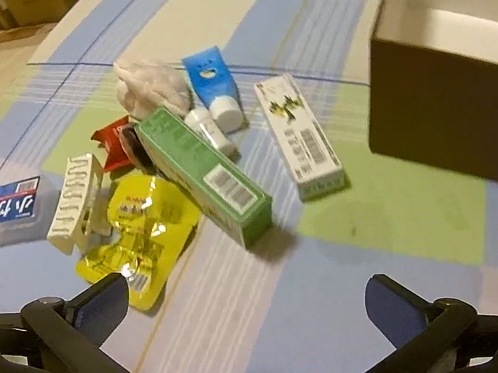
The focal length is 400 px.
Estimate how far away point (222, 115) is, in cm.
36.2
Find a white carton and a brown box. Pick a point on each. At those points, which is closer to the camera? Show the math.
White carton: at (317, 171), depth ~ 30.1 cm
Brown box: at (483, 89), depth ~ 22.3 cm
Compare the depths: 22.3 < 30.1
Answer: brown box
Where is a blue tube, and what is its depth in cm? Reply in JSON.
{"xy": [213, 82], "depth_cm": 40.6}
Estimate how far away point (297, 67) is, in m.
0.411
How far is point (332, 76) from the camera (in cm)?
39.5
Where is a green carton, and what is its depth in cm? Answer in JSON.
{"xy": [222, 190], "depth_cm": 26.7}
